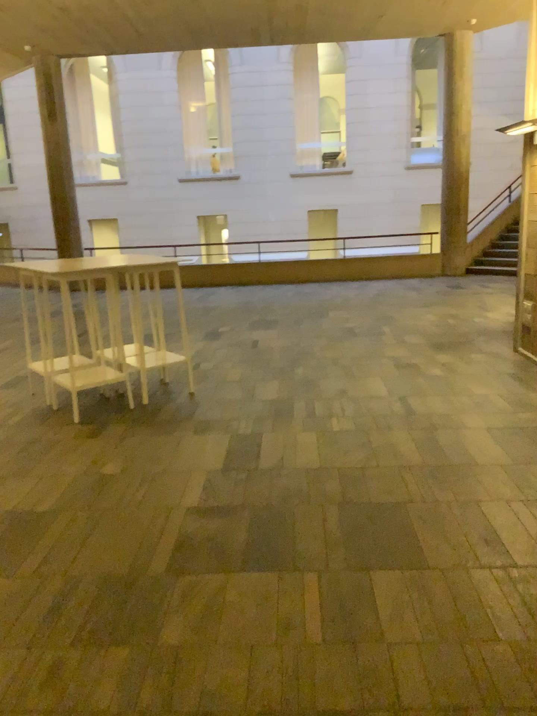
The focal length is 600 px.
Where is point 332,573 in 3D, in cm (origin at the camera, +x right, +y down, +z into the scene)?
(28, 96, 258)

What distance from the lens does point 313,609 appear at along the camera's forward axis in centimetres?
235

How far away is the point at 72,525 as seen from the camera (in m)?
3.07

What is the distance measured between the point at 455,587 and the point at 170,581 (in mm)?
1193

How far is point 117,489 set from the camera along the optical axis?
345 centimetres

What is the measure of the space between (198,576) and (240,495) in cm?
76

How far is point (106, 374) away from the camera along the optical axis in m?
4.86

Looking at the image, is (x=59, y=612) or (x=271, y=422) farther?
(x=271, y=422)

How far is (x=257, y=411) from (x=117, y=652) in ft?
8.62

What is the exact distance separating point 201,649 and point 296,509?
1080mm

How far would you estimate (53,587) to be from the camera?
2.57 metres

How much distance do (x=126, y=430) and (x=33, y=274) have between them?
52.9 inches

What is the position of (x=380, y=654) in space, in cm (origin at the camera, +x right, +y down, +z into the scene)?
(40, 107, 210)

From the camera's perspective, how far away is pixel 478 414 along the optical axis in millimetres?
4395

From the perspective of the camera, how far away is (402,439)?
13.1 ft

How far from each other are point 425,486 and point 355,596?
107cm

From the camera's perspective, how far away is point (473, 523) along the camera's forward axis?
292 cm

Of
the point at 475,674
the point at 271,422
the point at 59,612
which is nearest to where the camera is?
the point at 475,674

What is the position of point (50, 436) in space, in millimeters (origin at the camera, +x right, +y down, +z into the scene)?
(-1582, 629, 4363)

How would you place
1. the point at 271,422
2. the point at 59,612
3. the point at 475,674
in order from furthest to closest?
the point at 271,422
the point at 59,612
the point at 475,674

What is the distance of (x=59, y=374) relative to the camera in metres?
4.88
